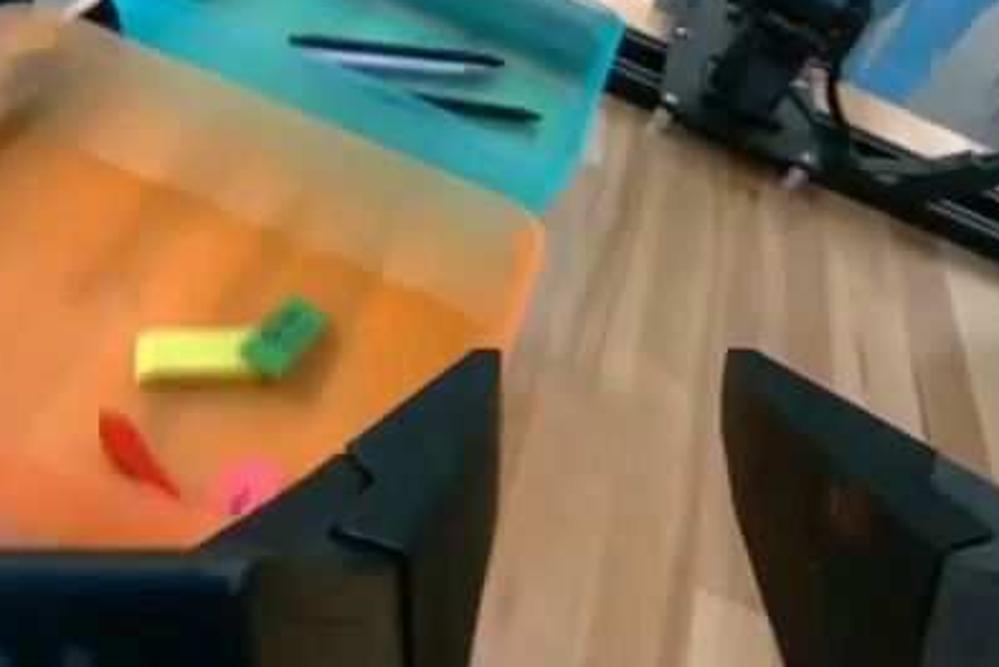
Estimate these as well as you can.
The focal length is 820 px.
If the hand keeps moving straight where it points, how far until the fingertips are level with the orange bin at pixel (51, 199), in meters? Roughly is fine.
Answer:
0.25 m
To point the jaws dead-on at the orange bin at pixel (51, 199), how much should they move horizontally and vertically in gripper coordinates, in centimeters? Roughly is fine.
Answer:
Left 23 cm and down 5 cm
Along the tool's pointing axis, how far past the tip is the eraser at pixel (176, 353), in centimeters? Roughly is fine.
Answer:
20 cm
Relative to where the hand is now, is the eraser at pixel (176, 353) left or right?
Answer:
Left
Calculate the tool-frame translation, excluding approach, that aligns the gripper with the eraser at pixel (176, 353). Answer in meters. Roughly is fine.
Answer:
Left 0.16 m and down 0.10 m
